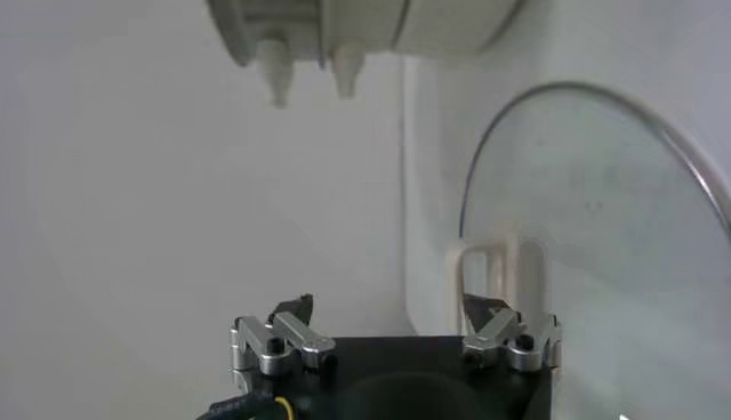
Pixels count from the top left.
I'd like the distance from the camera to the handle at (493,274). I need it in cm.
25.6
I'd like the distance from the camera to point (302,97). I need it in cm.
62.8
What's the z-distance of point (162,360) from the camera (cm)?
68.3
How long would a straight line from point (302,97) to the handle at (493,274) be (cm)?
48.3
